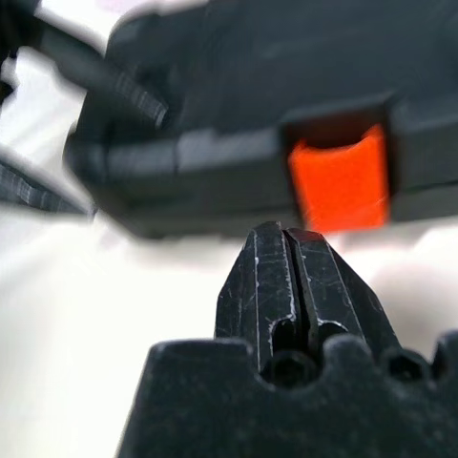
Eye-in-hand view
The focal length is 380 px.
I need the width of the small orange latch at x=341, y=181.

33 mm.

